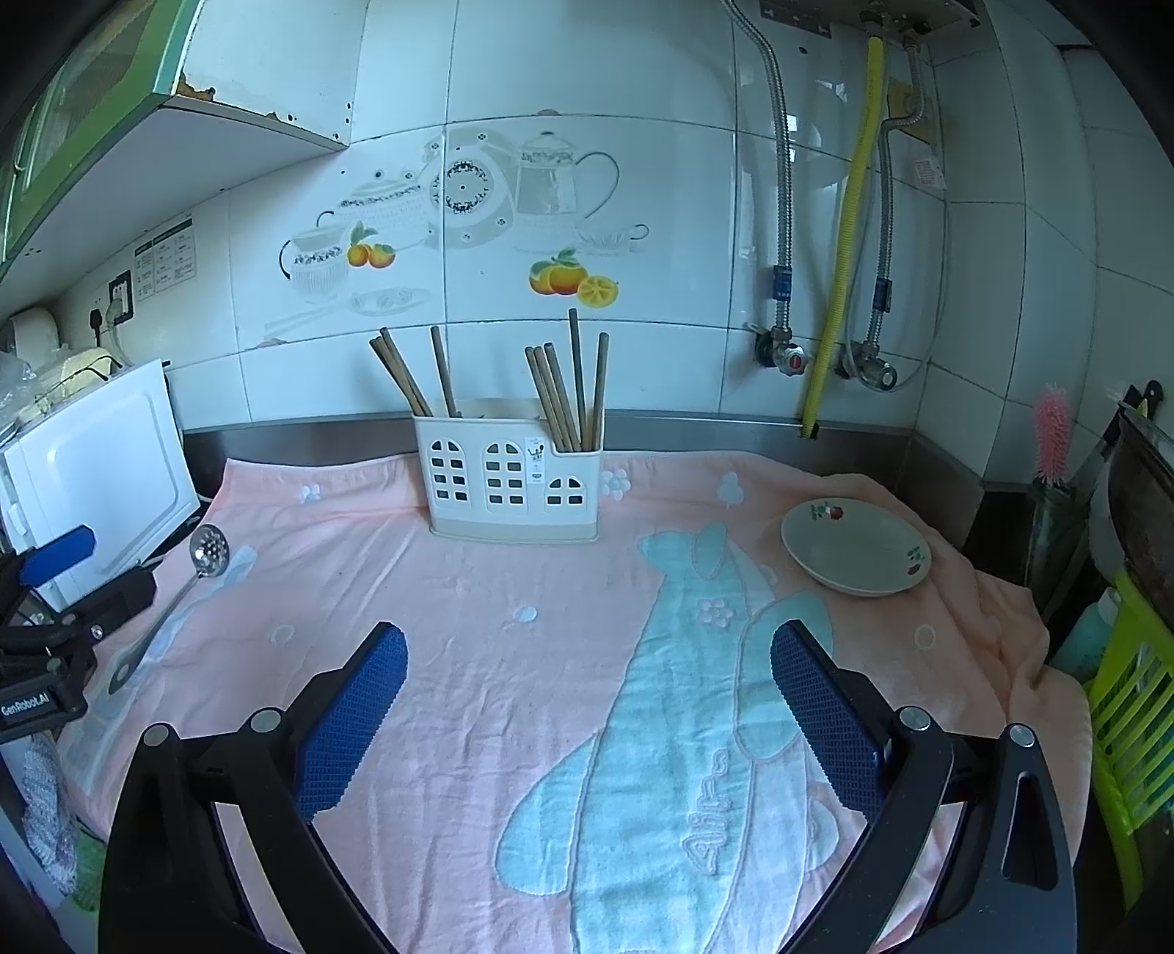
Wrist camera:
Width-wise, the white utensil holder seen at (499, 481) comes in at 19.0 cm.
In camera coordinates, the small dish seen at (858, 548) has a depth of 45.9 cm.
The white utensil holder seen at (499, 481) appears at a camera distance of 45.8 cm.
